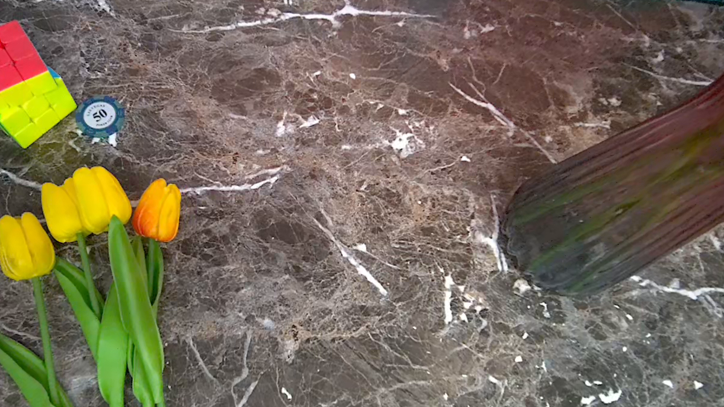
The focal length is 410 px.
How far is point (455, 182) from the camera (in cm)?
38.5
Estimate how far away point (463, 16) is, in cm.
47.0
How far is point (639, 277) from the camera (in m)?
0.374
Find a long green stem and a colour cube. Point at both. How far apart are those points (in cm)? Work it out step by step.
Long green stem: pixel (37, 282), depth ≈ 29.4 cm
Colour cube: pixel (17, 91), depth ≈ 30.2 cm
Gap in the image plane ≈ 13.3 cm
Depth gap = 30.2 - 29.4 = 0.8 cm
Total distance = sqrt(gap in the image plane^2 + depth gap^2) = sqrt(13.3^2 + 0.8^2) = 13.3 cm
